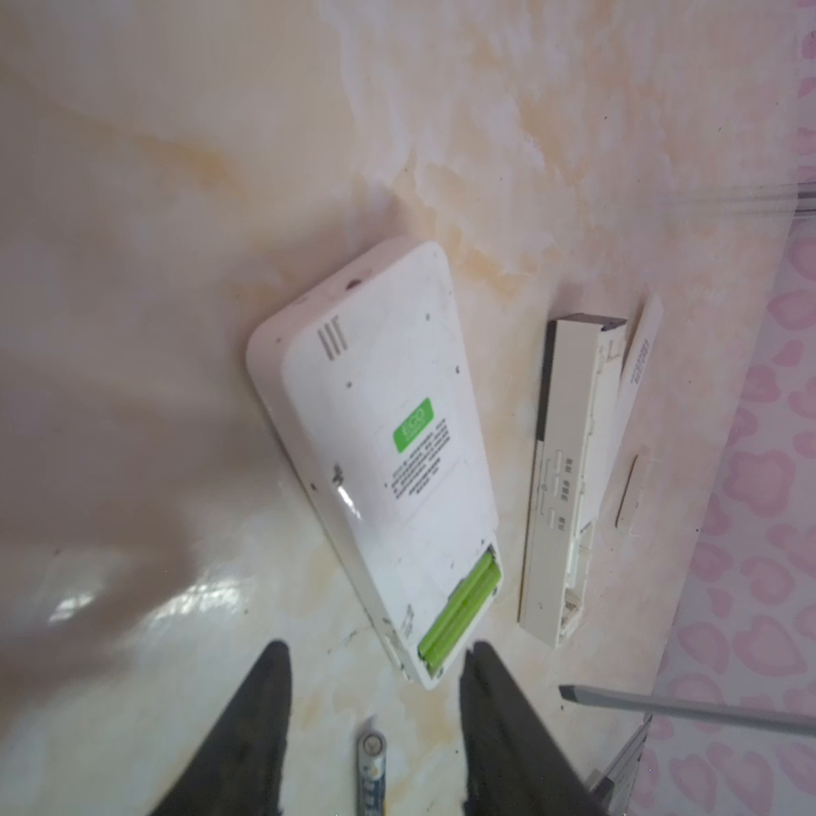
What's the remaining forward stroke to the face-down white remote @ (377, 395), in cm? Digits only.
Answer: 3.6
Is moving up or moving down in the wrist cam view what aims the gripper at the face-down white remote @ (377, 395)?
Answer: up
